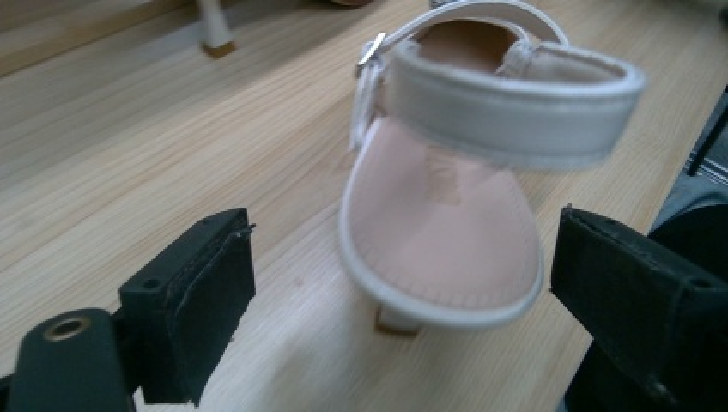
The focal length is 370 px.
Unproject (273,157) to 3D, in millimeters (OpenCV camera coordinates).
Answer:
(-44, -24, 183)

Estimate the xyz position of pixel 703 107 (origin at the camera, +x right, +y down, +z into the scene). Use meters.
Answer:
(0.211, -0.062, 0.231)

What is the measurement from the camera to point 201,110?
0.20 meters

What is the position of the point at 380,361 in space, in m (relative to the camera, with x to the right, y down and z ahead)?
(0.006, 0.056, 0.134)

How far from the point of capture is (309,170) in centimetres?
18.0

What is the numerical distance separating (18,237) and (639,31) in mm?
395

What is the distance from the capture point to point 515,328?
14.4 cm

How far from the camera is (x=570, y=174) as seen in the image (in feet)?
0.63

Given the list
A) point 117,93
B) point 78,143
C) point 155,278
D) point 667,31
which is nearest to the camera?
point 155,278

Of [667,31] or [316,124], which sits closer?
[316,124]

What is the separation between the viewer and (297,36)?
240mm

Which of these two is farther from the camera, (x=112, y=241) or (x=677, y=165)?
(x=677, y=165)

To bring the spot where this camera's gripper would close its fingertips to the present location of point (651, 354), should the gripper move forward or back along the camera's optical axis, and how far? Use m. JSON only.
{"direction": "back", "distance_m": 0.048}

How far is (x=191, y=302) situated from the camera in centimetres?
6.8

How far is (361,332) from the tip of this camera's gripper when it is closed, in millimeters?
48

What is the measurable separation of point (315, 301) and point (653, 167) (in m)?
0.19

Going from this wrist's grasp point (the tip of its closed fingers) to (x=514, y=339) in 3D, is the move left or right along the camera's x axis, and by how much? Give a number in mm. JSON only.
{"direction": "right", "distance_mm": 48}

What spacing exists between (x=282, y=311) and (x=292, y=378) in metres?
0.02

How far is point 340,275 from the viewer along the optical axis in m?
0.15

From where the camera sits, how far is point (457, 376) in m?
0.13

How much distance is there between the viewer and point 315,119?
0.20 meters

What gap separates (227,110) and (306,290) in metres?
0.11

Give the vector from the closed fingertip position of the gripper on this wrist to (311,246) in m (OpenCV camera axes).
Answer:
(-0.032, 0.009, 0.044)

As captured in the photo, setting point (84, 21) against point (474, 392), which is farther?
point (84, 21)

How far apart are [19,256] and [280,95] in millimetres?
136

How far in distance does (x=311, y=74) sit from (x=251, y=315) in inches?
5.66

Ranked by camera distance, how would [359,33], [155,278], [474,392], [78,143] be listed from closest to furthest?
[155,278] < [474,392] < [78,143] < [359,33]
